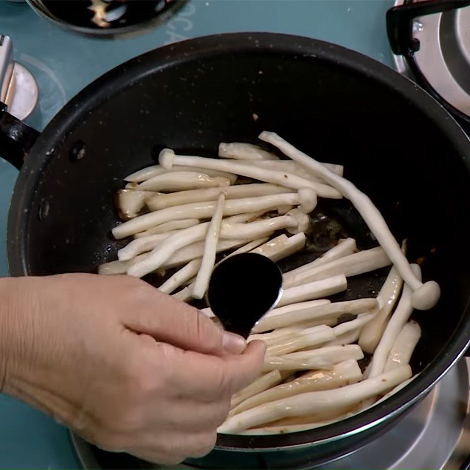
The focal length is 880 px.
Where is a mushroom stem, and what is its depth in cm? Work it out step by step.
Pixel: (204, 212)
Edge pixels: (112, 230), (297, 196)
Size in the image = sqrt((297 - 112)**2 + (230 - 196)**2) = 188 px
Real size ~ 11.0 cm
Depth = focal length * real size / size in the image = 880 * 11.0 / 188 = 51.5 cm
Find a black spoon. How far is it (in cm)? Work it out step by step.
Pixel: (244, 291)
Edge pixels: (223, 326), (265, 256)
Size in the image = sqrt((265 - 223)**2 + (326 - 256)**2) = 82 px
Real size ~ 4.1 cm
Depth = focal length * real size / size in the image = 880 * 4.1 / 82 = 44.0 cm
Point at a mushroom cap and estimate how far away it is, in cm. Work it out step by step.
Pixel: (426, 296)
Edge pixels: (413, 308), (438, 284)
Size in the image = sqrt((438 - 413)**2 + (308 - 284)**2) = 35 px
Real size ~ 1.8 cm
Depth = focal length * real size / size in the image = 880 * 1.8 / 35 = 45.3 cm
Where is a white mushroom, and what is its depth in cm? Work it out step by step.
Pixel: (315, 400)
Edge pixels: (220, 427), (410, 376)
Size in the image = sqrt((410 - 220)**2 + (427 - 376)**2) = 197 px
Real size ~ 9.9 cm
Depth = focal length * real size / size in the image = 880 * 9.9 / 197 = 44.2 cm
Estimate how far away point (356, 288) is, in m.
0.51
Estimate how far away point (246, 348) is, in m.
0.37
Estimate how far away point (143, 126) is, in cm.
51.0
